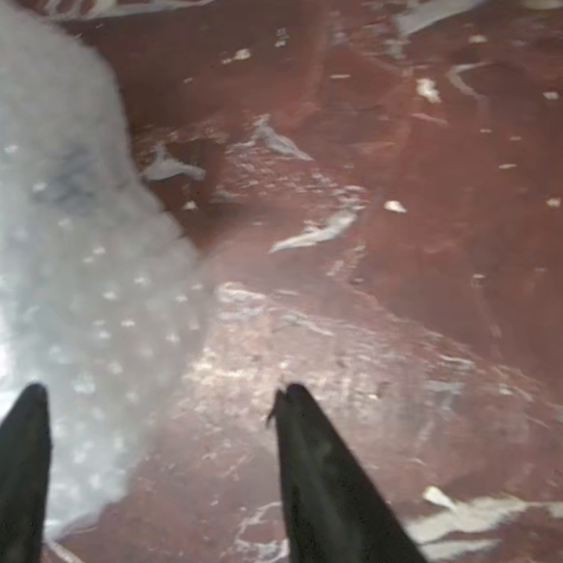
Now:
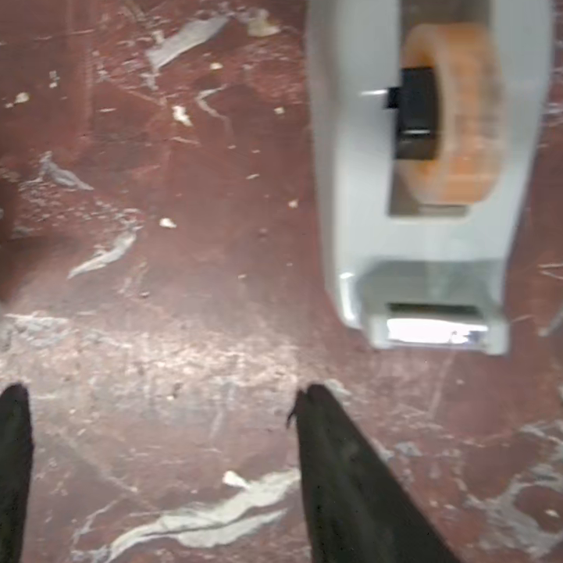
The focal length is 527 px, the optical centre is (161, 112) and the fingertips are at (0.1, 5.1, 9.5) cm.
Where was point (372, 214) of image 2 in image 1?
out of view
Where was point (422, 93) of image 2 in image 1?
out of view
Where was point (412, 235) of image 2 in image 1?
out of view
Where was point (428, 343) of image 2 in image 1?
out of view
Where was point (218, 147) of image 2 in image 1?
[468, 129]
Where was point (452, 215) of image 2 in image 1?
out of view
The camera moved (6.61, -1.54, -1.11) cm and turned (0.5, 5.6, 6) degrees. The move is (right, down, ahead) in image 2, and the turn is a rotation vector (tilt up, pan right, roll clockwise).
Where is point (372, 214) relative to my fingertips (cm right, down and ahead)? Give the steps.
In image 1: out of view, so can't triangulate
Estimated depth ≈ 16.1 cm
Right of the camera ≈ 6.5 cm
Down from the camera ≈ 2.9 cm
From the fingertips = (right, down, depth) - fingertips = (6.5, 2.9, 16.1) - (0.1, 5.1, 9.5) = (6.4, -2.2, 6.6) cm
Between the fingers? no
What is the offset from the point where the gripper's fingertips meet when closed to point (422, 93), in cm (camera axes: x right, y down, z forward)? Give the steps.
In image 1: out of view, so can't triangulate
Estimated depth ≈ 13.8 cm
Right of the camera = (x - centre x) * depth / focal length = (422 - 161) * 13.8 / 527 = 6.8 cm
Down from the camera = (y - centre y) * depth / focal length = (93 - 112) * 13.8 / 527 = -0.5 cm
From the fingertips = (right, down, depth) - fingertips = (6.8, -0.5, 13.8) - (0.1, 5.1, 9.5) = (6.7, -5.6, 4.3) cm
Between the fingers? no
